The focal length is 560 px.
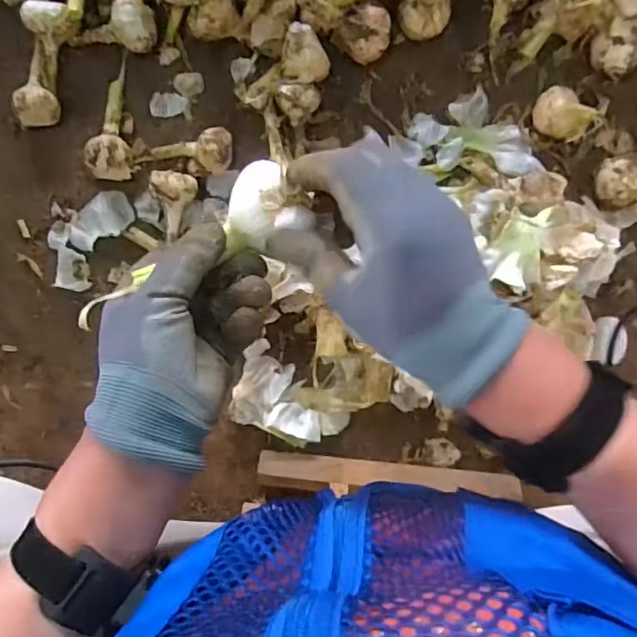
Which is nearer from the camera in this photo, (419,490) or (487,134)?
(419,490)

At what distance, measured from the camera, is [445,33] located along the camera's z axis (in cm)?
62.2

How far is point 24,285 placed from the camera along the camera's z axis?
613 mm

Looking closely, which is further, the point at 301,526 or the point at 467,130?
the point at 467,130

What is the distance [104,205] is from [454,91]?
0.400 meters

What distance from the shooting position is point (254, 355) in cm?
62.0

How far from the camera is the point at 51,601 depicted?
0.255 metres

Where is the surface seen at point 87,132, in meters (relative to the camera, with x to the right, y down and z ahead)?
(-0.261, -0.210, 0.620)

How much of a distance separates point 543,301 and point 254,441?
1.138 ft

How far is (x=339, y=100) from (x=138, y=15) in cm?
22.7

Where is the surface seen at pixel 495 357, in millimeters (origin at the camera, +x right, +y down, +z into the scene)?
(85, 19, 276)

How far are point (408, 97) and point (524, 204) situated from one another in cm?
16.8

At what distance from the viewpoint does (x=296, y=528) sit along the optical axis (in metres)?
0.279

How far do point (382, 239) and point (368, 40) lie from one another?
39.7 cm

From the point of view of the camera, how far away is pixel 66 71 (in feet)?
2.019

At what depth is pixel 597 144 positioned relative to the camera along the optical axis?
63.0 centimetres

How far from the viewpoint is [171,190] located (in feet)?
1.897

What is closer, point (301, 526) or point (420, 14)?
point (301, 526)

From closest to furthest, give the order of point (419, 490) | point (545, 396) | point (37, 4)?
point (545, 396)
point (419, 490)
point (37, 4)

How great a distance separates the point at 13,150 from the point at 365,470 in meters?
0.536

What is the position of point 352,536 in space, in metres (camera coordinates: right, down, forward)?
(0.016, 0.105, 0.267)

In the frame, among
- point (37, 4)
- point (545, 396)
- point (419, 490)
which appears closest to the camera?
point (545, 396)

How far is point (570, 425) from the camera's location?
10.50 inches
